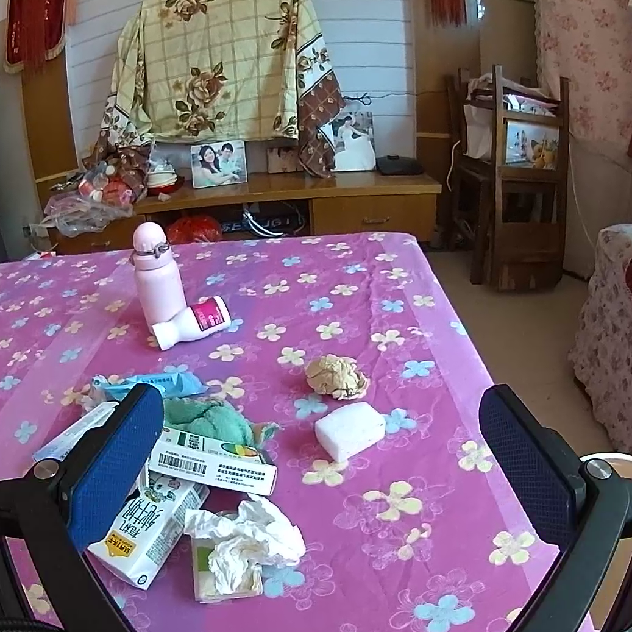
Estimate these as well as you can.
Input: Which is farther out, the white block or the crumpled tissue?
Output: the white block
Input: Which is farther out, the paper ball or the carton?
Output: the paper ball
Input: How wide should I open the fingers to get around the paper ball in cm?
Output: 4.8 cm
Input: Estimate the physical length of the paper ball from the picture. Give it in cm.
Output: 7.2 cm
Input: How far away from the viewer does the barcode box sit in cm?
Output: 26.8 cm
